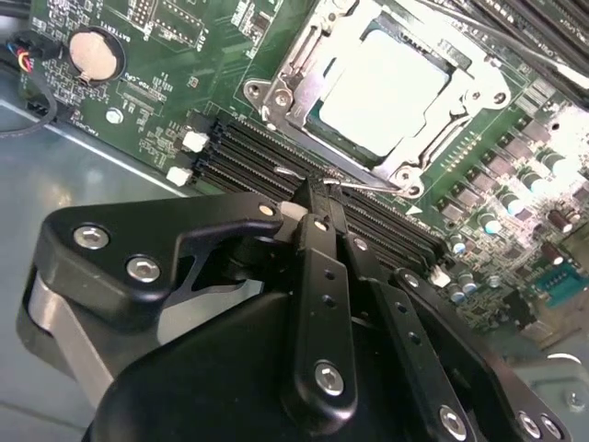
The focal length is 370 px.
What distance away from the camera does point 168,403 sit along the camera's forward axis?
53 millimetres

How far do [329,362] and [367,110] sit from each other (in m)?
0.122

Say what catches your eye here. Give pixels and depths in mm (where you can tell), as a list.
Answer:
- cpu cover [300,69]: 153 mm
- motherboard [167,83]: 165 mm
- thin wire locking lever [355,185]

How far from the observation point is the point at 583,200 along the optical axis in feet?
0.608

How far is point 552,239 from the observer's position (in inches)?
7.88

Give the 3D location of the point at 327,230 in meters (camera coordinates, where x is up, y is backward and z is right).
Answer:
(-0.004, -0.120, 0.011)

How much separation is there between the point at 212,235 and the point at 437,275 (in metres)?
0.146

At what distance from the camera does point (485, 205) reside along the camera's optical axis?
0.191m

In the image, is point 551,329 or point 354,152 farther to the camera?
point 551,329

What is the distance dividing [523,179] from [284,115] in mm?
122

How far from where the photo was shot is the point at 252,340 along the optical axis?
71mm

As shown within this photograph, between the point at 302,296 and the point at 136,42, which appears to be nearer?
the point at 302,296

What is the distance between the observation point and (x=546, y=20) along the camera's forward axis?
142 mm

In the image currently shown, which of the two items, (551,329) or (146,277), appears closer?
(146,277)

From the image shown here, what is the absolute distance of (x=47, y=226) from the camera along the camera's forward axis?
0.218ft

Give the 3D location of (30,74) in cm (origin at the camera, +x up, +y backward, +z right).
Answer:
(5.9, -14.7, -10.6)

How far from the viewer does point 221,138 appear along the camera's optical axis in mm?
170
